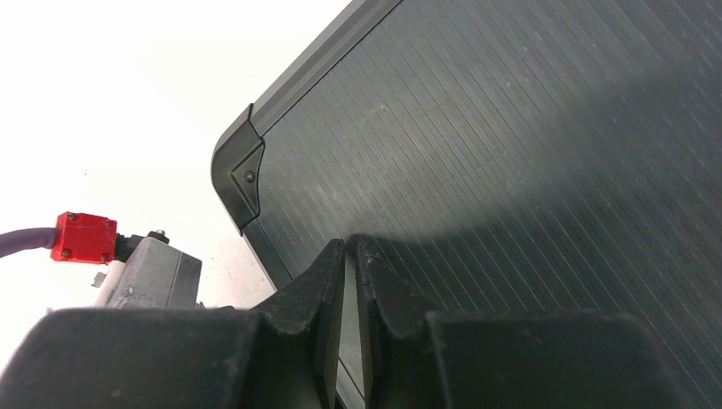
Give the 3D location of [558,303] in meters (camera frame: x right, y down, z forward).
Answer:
(0.065, 0.033, 0.120)

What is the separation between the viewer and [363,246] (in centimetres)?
13.7

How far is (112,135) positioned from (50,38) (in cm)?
11.9

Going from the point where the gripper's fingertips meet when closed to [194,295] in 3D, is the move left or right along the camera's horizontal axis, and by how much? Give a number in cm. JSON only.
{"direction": "left", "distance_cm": 5.5}

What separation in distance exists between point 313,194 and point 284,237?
2.4 cm

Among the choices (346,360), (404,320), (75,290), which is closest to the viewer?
(404,320)

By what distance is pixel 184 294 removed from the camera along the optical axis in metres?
0.126

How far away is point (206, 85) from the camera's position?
28.1 cm

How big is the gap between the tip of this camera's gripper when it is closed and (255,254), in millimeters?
49

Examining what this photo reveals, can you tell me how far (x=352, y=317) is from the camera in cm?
15.0

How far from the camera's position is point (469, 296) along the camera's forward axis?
132 millimetres

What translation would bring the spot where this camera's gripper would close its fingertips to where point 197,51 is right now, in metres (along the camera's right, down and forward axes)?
(-0.119, -0.134, 0.130)

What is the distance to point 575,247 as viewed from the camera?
0.116 m

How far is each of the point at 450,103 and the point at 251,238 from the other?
10.4 cm

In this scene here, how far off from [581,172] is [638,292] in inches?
1.56

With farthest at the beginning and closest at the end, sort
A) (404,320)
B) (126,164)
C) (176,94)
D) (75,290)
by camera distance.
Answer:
1. (75,290)
2. (126,164)
3. (176,94)
4. (404,320)

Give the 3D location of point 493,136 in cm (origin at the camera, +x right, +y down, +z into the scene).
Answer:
(4.4, -2.2, 12.1)

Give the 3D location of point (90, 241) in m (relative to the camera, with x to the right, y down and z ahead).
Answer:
(-0.096, 0.013, 0.131)

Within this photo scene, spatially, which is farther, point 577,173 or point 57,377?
point 577,173

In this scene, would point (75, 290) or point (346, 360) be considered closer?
point (346, 360)

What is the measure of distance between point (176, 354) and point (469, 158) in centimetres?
11.2

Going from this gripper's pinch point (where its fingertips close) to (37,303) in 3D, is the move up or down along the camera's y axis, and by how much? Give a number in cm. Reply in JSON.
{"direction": "down", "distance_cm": 10.0}

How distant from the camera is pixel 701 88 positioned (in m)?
0.098

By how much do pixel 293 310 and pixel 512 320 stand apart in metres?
0.055

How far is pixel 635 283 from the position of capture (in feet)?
0.358

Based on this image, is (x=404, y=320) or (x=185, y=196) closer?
(x=404, y=320)

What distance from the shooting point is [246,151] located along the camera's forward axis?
161mm
